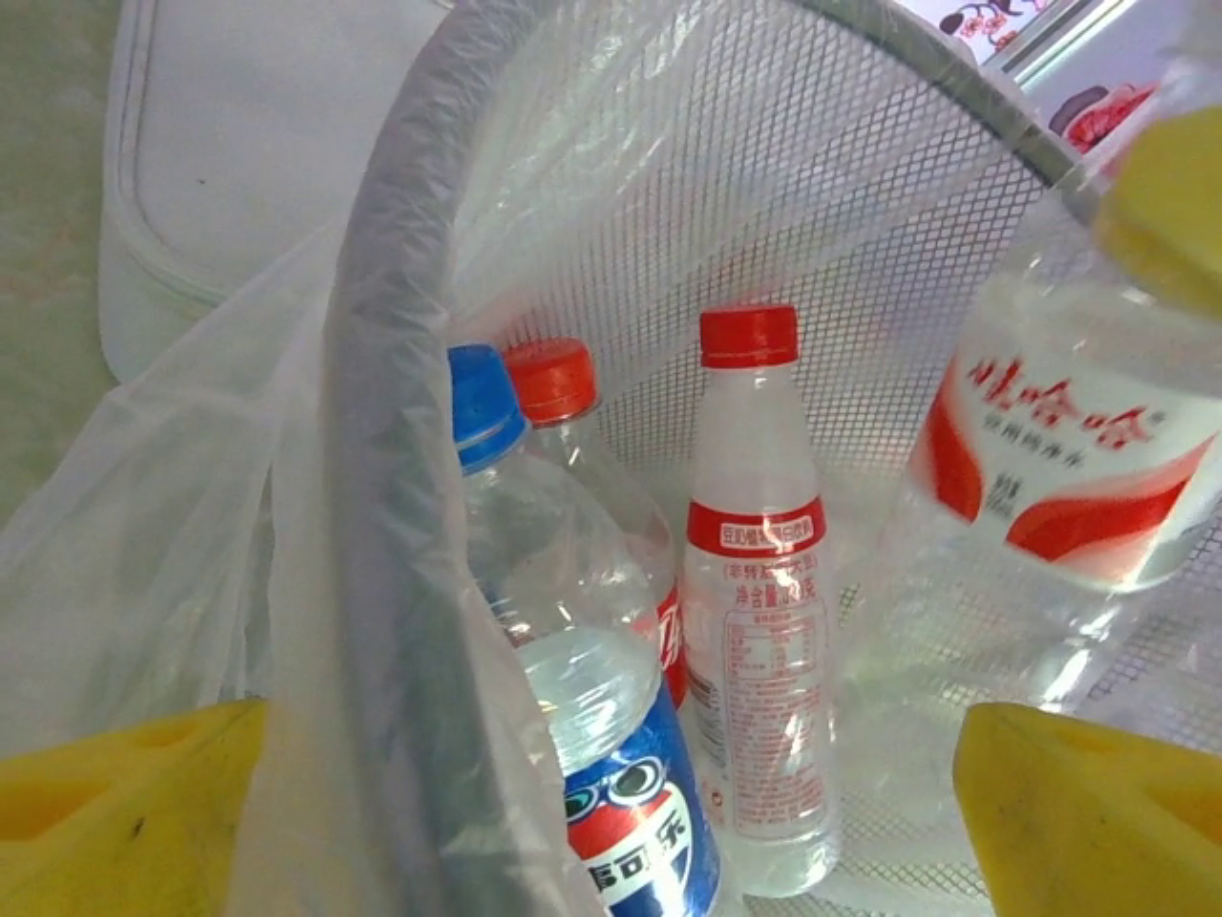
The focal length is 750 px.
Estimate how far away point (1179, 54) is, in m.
0.591
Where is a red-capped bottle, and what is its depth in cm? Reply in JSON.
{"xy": [552, 379], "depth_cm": 21.2}
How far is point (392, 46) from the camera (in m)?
0.361
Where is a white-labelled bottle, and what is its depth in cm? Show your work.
Location: (758, 612)
Edge pixels: (682, 602), (833, 600)
Size in pixels = sqrt((833 - 682)^2 + (602 - 600)^2) = 151 px
Real size: about 4.7 cm
Depth = focal length * real size / size in pixels = 750 * 4.7 / 151 = 23.3 cm
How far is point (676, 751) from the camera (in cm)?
19.7
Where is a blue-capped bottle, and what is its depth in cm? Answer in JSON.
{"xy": [503, 478], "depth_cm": 17.0}
